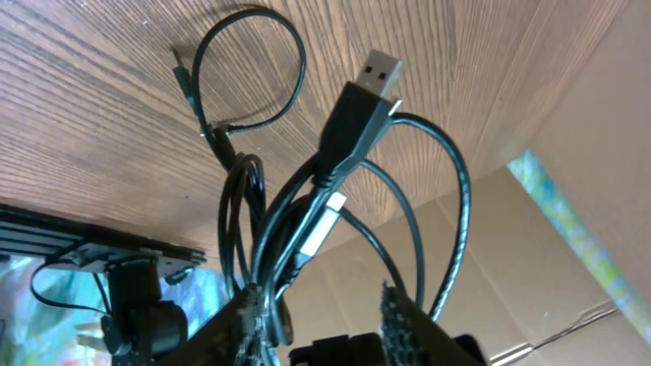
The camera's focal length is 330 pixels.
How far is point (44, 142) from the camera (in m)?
0.275
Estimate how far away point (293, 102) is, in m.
0.349
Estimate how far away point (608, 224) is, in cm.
71.0
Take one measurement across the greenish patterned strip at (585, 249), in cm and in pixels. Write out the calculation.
Actual size ≈ 6.2 cm
Opposite edges: (577, 256), (598, 240)
Size in the image = √((598 − 577)² + (256 − 240)²) = 26 px
